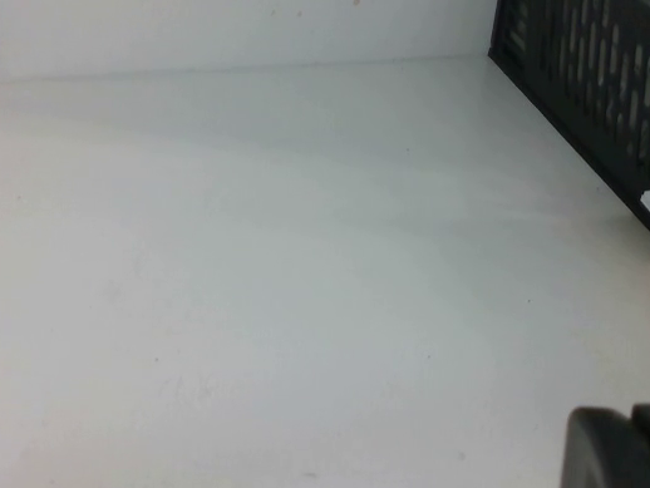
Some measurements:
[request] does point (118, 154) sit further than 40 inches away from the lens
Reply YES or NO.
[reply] NO
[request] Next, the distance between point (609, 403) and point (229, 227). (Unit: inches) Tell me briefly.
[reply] The Euclidean distance from point (609, 403) to point (229, 227) measures 8.8 inches.
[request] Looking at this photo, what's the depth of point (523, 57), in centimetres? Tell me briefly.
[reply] The range from the camera to point (523, 57) is 58.9 centimetres.
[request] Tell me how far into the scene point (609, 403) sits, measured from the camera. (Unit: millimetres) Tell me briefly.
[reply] The camera is separated from point (609, 403) by 339 millimetres.
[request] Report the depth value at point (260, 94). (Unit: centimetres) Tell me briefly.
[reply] The distance between the lens and point (260, 94) is 57.7 centimetres.
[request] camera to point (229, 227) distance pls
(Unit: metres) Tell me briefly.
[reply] Seen from the camera, point (229, 227) lies at a depth of 0.439 metres.
